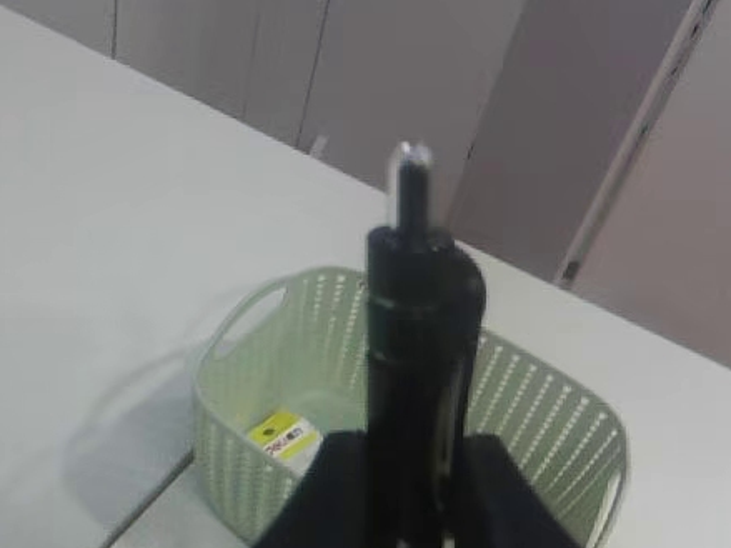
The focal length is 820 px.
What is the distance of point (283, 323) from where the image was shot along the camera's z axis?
1.592 feet

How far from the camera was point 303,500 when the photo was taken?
9.7cm

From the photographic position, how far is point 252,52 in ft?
5.292

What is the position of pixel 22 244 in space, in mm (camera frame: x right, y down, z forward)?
(-239, -21, 586)

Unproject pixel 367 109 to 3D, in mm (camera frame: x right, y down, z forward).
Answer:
(4, -367, 1829)

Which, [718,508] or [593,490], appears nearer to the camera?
[593,490]

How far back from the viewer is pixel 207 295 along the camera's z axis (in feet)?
1.923

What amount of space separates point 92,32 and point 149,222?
26.32 inches

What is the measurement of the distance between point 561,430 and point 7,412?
1.032 ft

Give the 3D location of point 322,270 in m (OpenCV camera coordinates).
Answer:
(-0.026, -0.002, 0.489)

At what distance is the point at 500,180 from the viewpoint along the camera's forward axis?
5.560ft

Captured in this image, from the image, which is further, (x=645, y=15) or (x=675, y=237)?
(x=675, y=237)

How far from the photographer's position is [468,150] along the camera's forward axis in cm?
175.3

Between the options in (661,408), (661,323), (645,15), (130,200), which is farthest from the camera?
(661,323)

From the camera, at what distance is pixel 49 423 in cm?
47.3

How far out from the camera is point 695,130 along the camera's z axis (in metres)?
1.333

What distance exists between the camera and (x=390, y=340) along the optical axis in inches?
4.07

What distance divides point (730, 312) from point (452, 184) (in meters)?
0.640

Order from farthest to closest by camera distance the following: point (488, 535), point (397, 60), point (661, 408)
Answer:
point (397, 60) → point (661, 408) → point (488, 535)

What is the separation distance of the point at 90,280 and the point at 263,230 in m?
0.145

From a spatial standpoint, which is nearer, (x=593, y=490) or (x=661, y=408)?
(x=593, y=490)

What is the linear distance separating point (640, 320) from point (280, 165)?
1027mm

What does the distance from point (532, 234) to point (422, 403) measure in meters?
1.586
